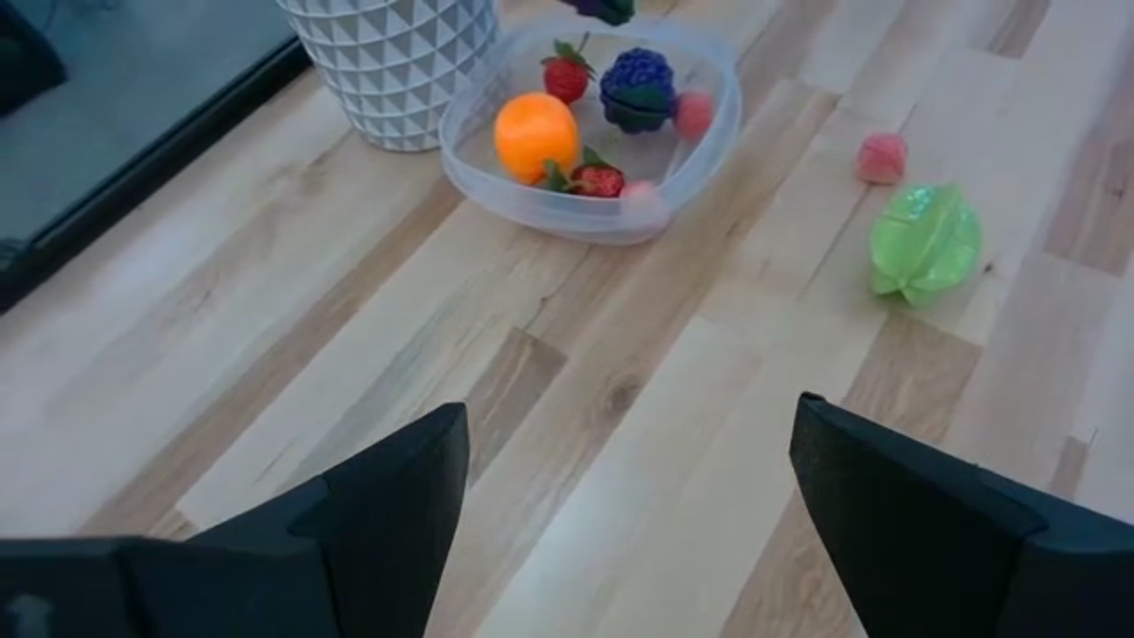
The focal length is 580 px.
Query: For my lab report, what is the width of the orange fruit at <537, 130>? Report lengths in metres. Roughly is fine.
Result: 0.05
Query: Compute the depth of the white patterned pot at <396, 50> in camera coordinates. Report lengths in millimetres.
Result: 348
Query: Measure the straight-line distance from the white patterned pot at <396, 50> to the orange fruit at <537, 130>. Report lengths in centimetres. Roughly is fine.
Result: 10
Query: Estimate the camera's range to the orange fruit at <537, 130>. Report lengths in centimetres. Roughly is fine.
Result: 34
